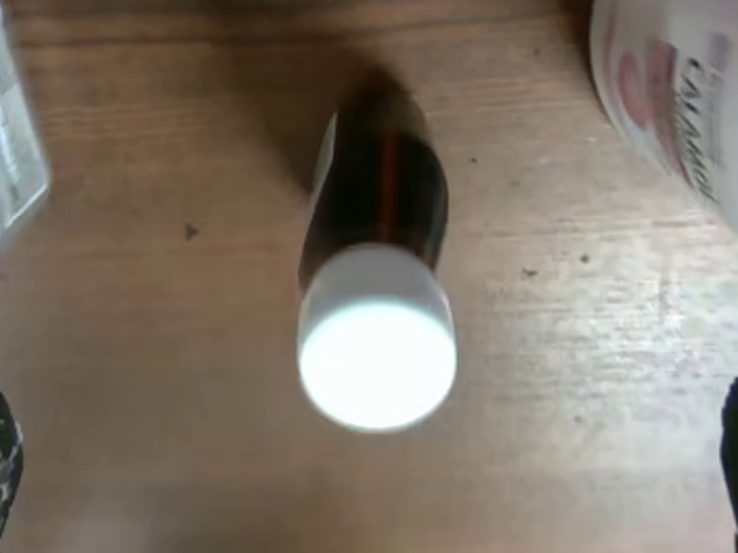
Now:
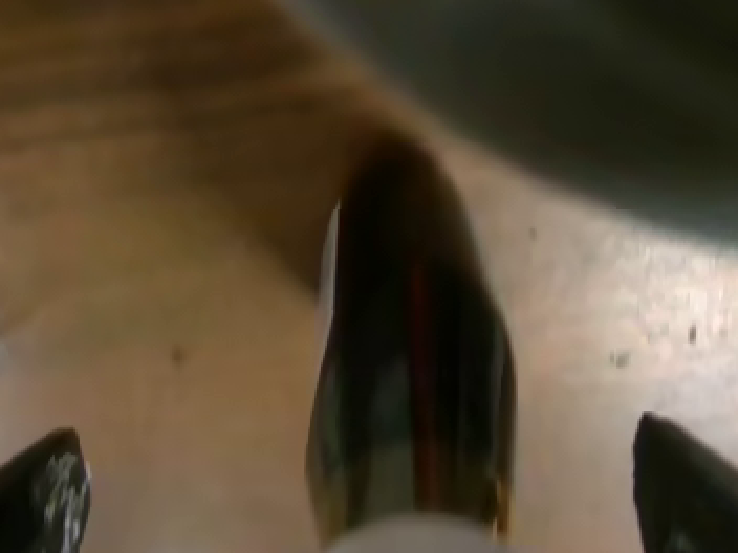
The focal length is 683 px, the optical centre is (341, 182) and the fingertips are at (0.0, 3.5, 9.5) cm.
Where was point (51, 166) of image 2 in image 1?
[121, 61]
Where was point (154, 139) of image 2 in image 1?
[203, 50]
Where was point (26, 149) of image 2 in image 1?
[105, 46]
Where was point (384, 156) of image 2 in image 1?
[374, 82]
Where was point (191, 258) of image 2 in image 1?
[215, 147]
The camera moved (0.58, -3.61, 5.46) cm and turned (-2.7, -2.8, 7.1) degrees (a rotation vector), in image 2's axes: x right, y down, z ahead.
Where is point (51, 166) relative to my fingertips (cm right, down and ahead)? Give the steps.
Same point in image 1: (121, 61)
Lens distortion: small
Corrected for the turn = (121, 61) rotated by (2.7, 2.8, -7.1) degrees = (140, 56)
Shift in y = 56 - 166 = -110 px
Pixels from centre = 56 - 182 = -126 px
Depth = (focal length * move down - pixels from centre * move ahead) / shift = (683 * (-3.61) - (-126) * 5.46) / (-110) = (-2465.63 - (-687.96)) / (-110) = -1777.67 / (-110) = 16.2 cm
Right of the camera = (x - centre x) * depth / focal length = (51 - 341) * 16.2 / 683 = -6.9 cm
Down from the camera = (y - centre y) * depth / focal length = (166 - 182) * 16.2 / 683 = -0.4 cm
Offset = (right, down, depth) - fingertips = (-6.9, -0.4, 16.2) - (0.0, 3.5, 9.5) = (-6.9, -3.9, 6.7) cm
Would closing now pinch that exact spot? no
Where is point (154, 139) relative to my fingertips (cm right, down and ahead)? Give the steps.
Same point in image 1: (203, 50)
Lens distortion: small
Corrected for the turn = (203, 50) rotated by (2.7, 2.8, -7.1) degrees = (219, 34)
Shift in y = 34 - 139 = -105 px
Pixels from centre = 34 - 182 = -148 px
Depth = (focal length * move down - pixels from centre * move ahead) / shift = (683 * (-3.61) - (-148) * 5.46) / (-105) = (-2465.63 - (-808.08)) / (-105) = -1657.55 / (-105) = 15.8 cm
Right of the camera = (x - centre x) * depth / focal length = (154 - 341) * 15.8 / 683 = -4.3 cm
Down from the camera = (y - centre y) * depth / focal length = (139 - 182) * 15.8 / 683 = -1.0 cm
Offset = (right, down, depth) - fingertips = (-4.3, -1.0, 15.8) - (0.0, 3.5, 9.5) = (-4.3, -4.5, 6.3) cm
Would closing now pinch that exact spot? no
